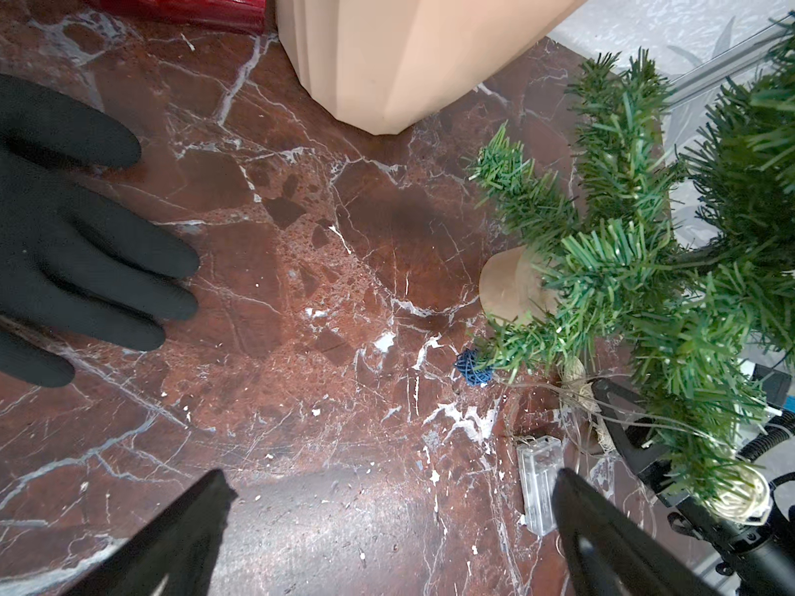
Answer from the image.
<question>Is the glove found on the right side of the jaws from the camera's view?
a) Yes
b) No</question>
<answer>b</answer>
<question>In the robot's wrist image, does the tool tip move up or down to aim at the glove?
a) down
b) up</question>
<answer>b</answer>
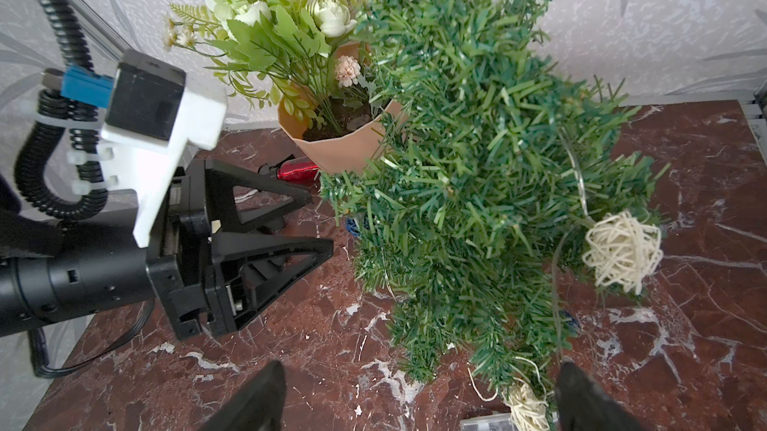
<question>Is the bristly tree found on the right side of the jaws from the camera's view?
a) Yes
b) No</question>
<answer>a</answer>
<question>In the robot's wrist image, does the tool tip move up or down to aim at the bristly tree?
a) down
b) up</question>
<answer>b</answer>
